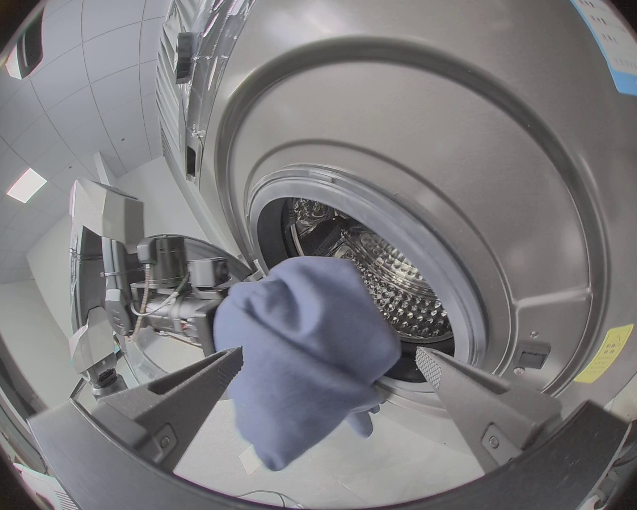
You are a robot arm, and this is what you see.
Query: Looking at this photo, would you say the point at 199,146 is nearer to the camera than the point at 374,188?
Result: No.
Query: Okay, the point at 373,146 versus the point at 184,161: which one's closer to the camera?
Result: The point at 373,146.
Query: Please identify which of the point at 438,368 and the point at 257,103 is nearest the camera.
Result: The point at 438,368.
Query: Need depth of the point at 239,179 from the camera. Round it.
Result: Around 21 centimetres.
